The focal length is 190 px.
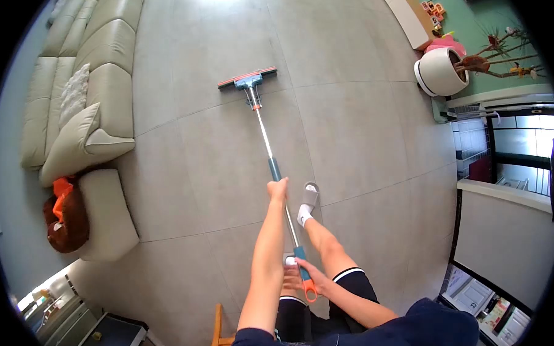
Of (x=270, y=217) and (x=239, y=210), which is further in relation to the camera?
(x=239, y=210)

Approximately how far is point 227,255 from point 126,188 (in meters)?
0.958

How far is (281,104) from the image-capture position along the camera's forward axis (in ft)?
3.870

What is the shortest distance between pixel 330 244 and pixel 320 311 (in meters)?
0.293

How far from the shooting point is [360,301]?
38.9cm

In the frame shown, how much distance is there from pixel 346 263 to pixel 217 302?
4.148ft

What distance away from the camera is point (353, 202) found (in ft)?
4.085

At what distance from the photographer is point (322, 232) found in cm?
85.9

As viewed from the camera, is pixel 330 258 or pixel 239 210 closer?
pixel 330 258

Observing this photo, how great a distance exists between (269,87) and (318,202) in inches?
32.37

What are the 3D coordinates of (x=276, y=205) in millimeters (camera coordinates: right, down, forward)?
(-1, 96, 554)

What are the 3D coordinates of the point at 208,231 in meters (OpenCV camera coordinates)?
(-0.474, 0.402, 1.188)

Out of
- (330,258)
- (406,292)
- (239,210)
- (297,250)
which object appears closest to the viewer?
(297,250)

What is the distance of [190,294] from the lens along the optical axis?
124.4 cm

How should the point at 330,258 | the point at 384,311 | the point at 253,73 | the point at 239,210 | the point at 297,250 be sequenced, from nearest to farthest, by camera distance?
the point at 384,311
the point at 297,250
the point at 330,258
the point at 253,73
the point at 239,210

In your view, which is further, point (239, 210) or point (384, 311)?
point (239, 210)

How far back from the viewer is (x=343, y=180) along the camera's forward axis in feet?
3.946

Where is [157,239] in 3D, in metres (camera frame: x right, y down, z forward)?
(-0.901, 0.493, 1.139)

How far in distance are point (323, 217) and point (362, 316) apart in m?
0.903

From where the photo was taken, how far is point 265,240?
1.421ft

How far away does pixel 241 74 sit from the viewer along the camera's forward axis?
41.89 inches

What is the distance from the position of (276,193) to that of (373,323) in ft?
1.581

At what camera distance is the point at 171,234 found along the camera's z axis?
3.787ft
